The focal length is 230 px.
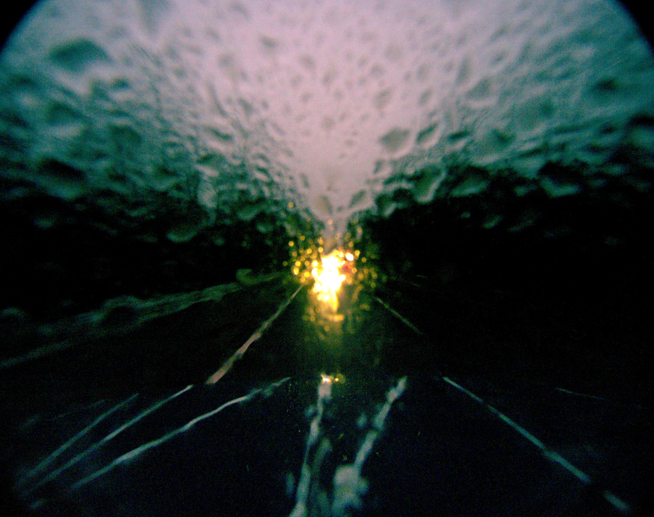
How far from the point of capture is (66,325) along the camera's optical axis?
22.6 feet

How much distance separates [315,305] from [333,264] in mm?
29880

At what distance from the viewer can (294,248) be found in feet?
191

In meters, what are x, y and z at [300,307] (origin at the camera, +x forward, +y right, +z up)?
(8.10, -0.97, -1.63)

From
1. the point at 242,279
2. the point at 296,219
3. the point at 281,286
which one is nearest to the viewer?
the point at 281,286

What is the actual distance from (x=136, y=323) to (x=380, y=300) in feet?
26.6

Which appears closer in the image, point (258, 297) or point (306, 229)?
point (258, 297)

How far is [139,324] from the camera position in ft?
22.4

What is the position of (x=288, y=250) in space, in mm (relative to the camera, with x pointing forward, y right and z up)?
(53169, -9134, 2528)

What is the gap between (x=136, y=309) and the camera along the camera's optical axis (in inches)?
348

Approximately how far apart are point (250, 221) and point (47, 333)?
90.8 feet

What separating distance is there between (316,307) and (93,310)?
829cm

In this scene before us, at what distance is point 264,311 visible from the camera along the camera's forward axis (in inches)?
310

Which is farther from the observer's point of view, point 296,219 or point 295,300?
point 296,219

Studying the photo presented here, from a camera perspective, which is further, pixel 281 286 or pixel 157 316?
pixel 281 286

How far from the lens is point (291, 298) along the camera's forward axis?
1009 cm

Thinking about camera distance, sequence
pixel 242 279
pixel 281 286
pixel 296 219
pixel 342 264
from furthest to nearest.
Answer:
1. pixel 296 219
2. pixel 342 264
3. pixel 242 279
4. pixel 281 286

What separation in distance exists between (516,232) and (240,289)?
58.8 ft

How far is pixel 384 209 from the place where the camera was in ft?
201

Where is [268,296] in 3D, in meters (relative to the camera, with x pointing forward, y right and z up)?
(11.52, -3.02, -1.76)

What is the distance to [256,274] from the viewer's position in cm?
2813

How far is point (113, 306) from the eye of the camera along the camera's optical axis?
9127 millimetres

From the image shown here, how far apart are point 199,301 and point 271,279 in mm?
10689
